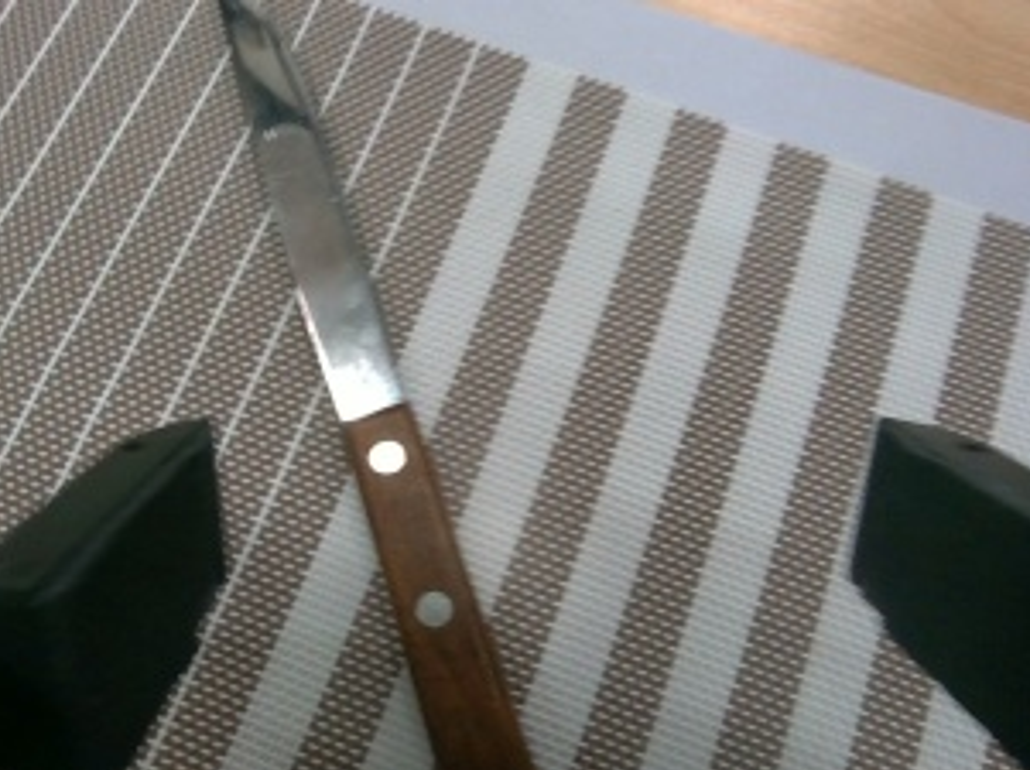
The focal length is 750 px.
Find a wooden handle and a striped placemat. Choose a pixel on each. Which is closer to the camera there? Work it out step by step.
Wooden handle: at (487, 764), depth ≈ 12.0 cm
Striped placemat: at (679, 296), depth ≈ 15.3 cm
Comparison: 12.0 < 15.3
Answer: wooden handle
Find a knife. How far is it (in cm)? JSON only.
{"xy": [467, 706], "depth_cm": 12.2}
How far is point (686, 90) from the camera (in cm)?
16.6
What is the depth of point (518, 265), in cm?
15.4
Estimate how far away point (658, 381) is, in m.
0.148
